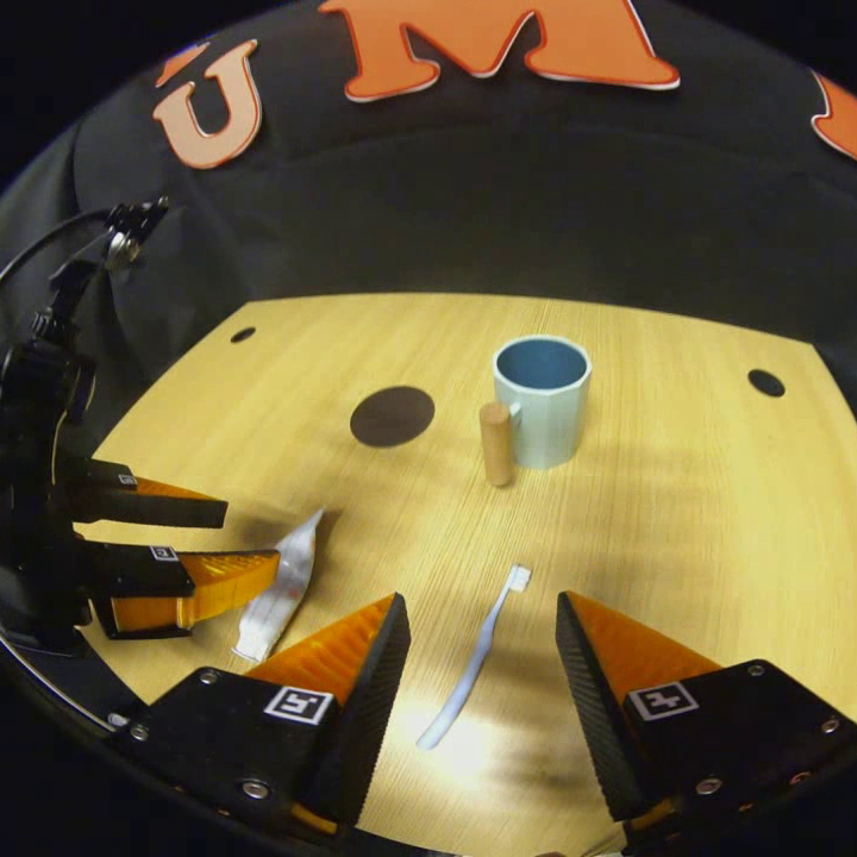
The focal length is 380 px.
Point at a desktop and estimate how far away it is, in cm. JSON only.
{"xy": [724, 513], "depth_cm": 26.7}
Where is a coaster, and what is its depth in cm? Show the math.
Location: (392, 416)
Edges: (350, 430), (434, 402)
Apparent size = √((434 - 350)² + (430 - 402)²) = 89 px
True size ≈ 9.1 cm
Depth = focal length × true size / apparent size = 380 × 9.1 / 89 = 38.9 cm
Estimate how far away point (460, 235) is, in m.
0.461
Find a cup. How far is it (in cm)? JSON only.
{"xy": [543, 398], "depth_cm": 25.0}
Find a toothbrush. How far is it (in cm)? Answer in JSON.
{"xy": [476, 656], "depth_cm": 21.4}
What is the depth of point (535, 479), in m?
0.312
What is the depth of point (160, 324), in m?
0.631
